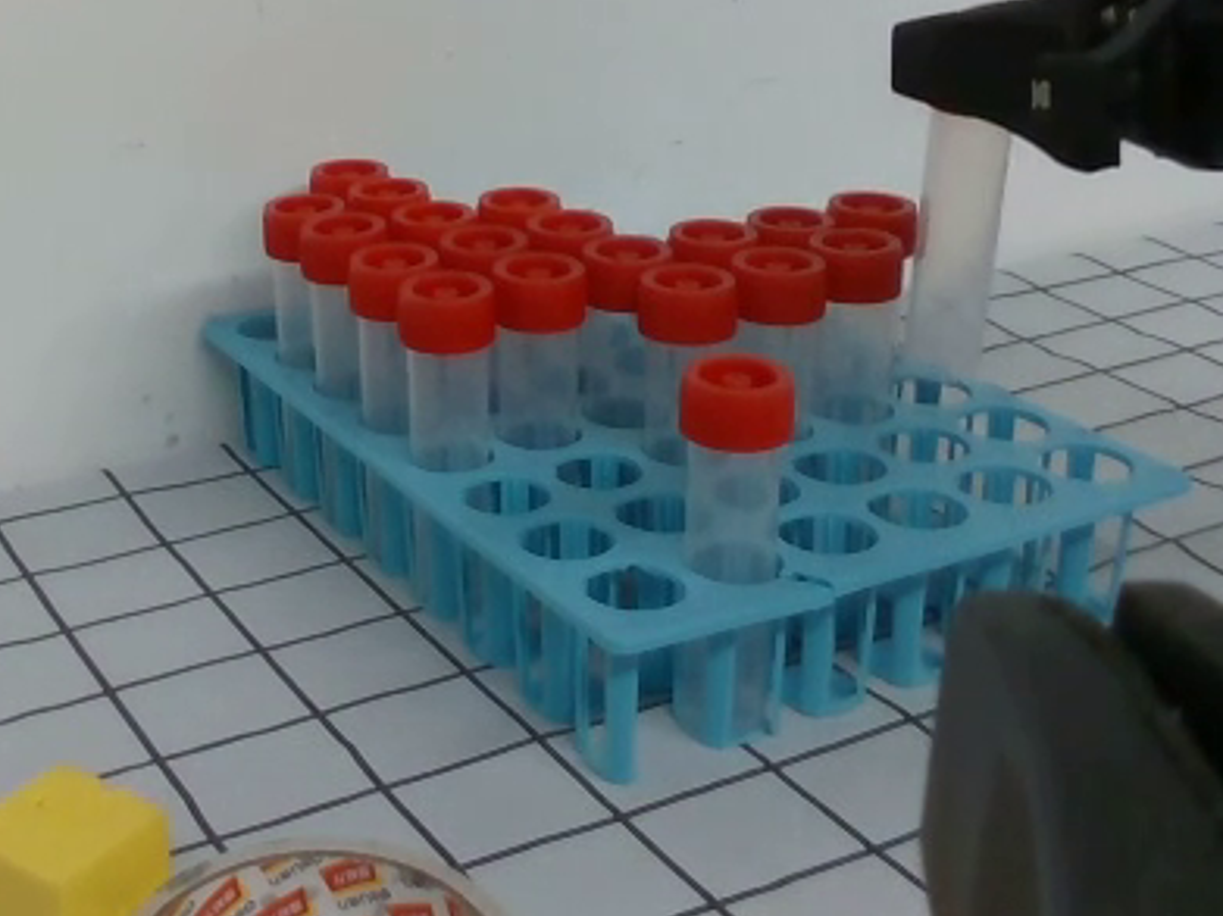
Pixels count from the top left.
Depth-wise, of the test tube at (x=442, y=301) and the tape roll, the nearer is the tape roll.
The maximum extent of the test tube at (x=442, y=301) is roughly 63 mm.
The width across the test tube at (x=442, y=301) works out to 24 mm.
